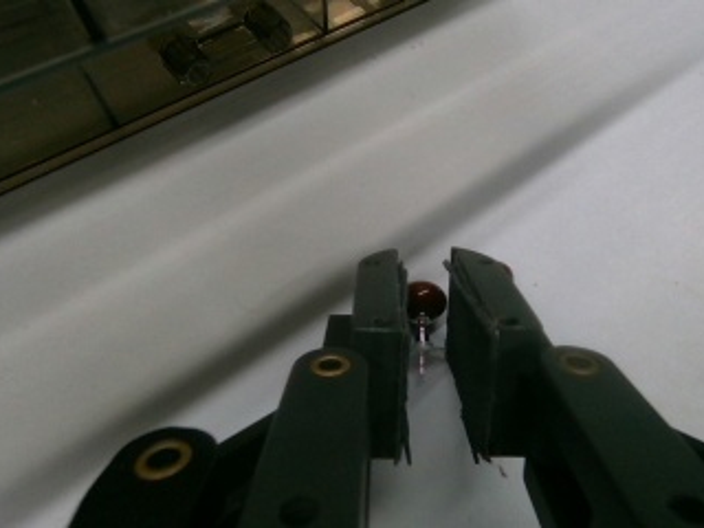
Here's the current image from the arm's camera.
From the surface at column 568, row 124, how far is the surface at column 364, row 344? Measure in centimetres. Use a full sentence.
Measured point to point, the surface at column 568, row 124 and the surface at column 364, row 344 are 11.3 cm apart.
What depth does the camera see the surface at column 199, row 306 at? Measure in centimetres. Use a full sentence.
The camera sees the surface at column 199, row 306 at a depth of 11.7 cm.
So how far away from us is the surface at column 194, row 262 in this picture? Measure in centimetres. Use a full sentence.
The surface at column 194, row 262 sits 12.2 cm from the camera.
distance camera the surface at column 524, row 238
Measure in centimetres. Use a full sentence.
The distance from the camera to the surface at column 524, row 238 comes out to 12.6 cm.
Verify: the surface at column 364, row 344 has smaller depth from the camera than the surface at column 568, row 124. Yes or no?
yes
